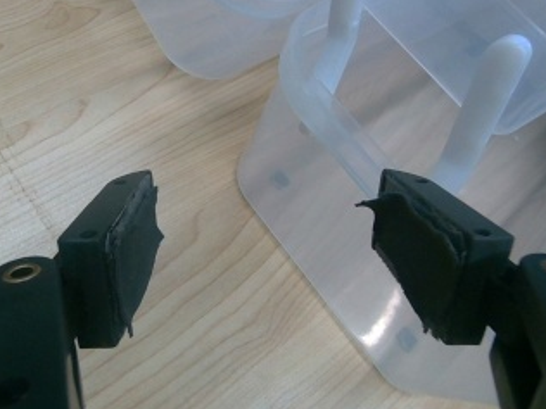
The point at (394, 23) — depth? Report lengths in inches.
4.9 in
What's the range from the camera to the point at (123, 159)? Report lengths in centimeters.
21.2 cm
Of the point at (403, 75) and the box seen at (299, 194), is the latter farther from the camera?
nope
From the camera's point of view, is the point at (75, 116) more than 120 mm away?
yep
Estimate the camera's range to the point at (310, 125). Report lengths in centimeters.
14.3 cm
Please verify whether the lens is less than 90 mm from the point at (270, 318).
nope
